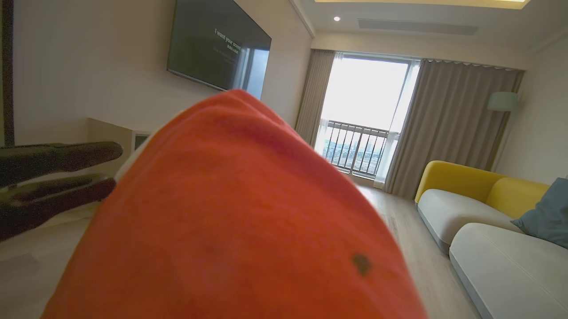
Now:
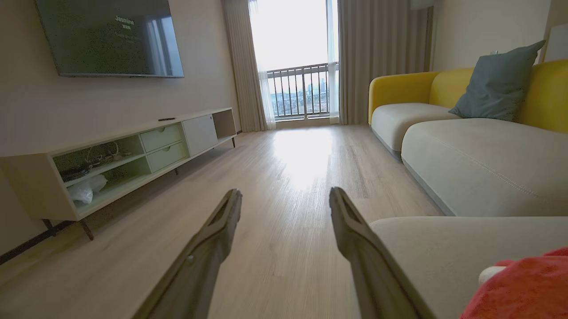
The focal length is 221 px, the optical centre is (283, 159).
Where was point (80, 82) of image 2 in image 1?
[178, 79]
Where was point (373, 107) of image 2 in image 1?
[425, 187]
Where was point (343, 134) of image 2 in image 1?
[385, 202]
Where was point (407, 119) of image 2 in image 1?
[464, 215]
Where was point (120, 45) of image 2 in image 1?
[220, 61]
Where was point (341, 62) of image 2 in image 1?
[402, 134]
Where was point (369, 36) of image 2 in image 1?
[436, 118]
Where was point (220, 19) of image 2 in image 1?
[302, 63]
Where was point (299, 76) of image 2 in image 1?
[357, 134]
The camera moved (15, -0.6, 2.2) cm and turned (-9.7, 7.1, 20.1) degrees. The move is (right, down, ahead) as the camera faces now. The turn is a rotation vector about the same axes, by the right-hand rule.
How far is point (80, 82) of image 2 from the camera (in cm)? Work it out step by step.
In image 1: (178, 79)
Lens distortion: too large to triangulate
Depth by eye ≈ 133.3 cm
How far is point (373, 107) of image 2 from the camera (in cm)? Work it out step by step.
In image 1: (425, 187)
Lens distortion: small
With the camera's turn undone = (425, 187) rotated by (9.7, -7.1, -20.1) degrees = (385, 107)
Disparity in x = 385 - 373 = 12 px
Pixels from centre = 385 - 283 = 102 px
Depth = (focal length × move right - pixels from centre × move ahead) / disparity = (221 × 15 - 102 × 2.2) / 12 = (3315 - 224.4) / 12 = 3090.6 / 12 = 257.6 cm
